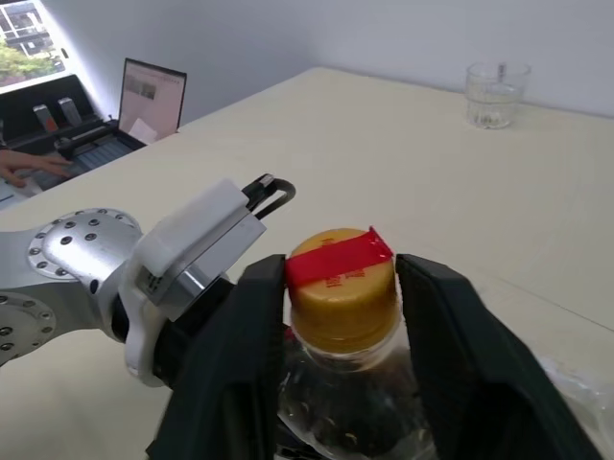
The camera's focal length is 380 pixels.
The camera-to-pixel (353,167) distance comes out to 51.1 centimeters.
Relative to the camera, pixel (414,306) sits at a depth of 8.1 centimeters.
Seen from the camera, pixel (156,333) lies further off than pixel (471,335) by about 10.1 centimeters.
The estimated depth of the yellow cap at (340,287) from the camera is 9.1 centimeters.
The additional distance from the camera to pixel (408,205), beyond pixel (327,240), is 32.8 centimeters.
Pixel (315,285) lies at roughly 9.3 centimeters from the camera.
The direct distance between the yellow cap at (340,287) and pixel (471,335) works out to 3.4 centimeters.
